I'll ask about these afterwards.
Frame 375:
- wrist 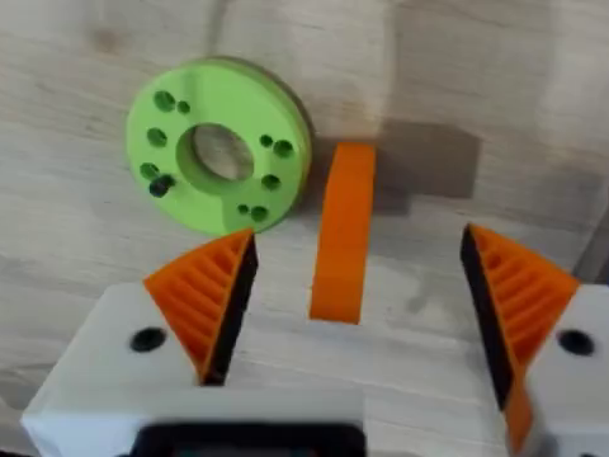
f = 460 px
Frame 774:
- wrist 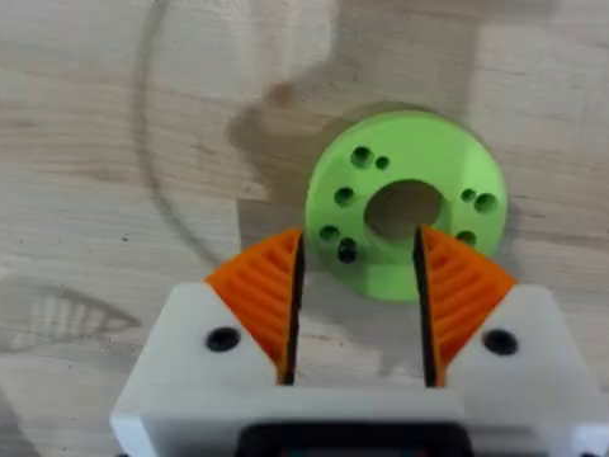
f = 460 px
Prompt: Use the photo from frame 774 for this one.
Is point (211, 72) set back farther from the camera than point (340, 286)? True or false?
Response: false

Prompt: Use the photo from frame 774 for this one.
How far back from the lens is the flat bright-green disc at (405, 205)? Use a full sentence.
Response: The flat bright-green disc at (405, 205) sits 21.5 centimeters from the camera.

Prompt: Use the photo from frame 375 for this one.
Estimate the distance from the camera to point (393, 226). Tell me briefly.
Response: Point (393, 226) appears at a camera distance of 25.3 centimeters.

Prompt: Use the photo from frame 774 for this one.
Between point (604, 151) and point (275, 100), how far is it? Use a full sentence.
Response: A string stretched from point (275, 100) to point (604, 151) would measure 15.1 centimeters.

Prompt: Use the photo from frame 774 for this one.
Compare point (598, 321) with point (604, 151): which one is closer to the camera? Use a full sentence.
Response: Between point (604, 151) and point (598, 321), the nearer to the camera turns out to be point (604, 151).

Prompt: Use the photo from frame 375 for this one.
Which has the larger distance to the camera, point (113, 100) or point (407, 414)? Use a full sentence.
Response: From the camera's viewpoint, the farther of point (113, 100) and point (407, 414) is point (407, 414).

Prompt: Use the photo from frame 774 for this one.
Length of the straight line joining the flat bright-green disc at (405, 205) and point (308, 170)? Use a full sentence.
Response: The Euclidean distance from the flat bright-green disc at (405, 205) to point (308, 170) measures 4.8 centimeters.

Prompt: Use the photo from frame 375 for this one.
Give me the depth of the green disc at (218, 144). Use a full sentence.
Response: From where the picture was taken, the green disc at (218, 144) is about 24.2 centimeters away.

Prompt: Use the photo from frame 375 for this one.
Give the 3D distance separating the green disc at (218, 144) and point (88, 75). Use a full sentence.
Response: The straight-line distance between the green disc at (218, 144) and point (88, 75) is 7.0 centimeters.

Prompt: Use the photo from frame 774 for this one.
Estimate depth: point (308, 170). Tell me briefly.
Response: The picture puts point (308, 170) at a depth of 21.4 centimeters.

